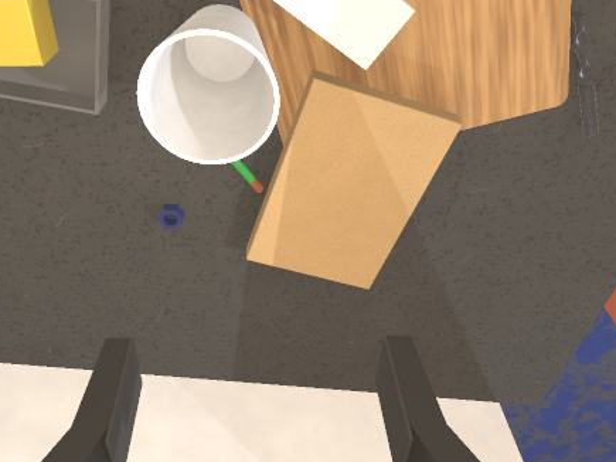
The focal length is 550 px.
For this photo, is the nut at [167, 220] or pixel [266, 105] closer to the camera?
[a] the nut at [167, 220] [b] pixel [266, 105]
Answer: b
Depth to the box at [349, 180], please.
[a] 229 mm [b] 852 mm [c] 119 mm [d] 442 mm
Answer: d
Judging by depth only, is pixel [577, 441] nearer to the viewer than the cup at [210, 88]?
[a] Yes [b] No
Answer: b
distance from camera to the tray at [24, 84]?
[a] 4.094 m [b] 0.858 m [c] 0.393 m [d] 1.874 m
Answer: c
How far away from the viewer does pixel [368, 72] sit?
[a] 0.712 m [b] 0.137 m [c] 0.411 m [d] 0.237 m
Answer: c
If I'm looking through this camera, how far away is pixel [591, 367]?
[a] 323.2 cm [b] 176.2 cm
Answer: b
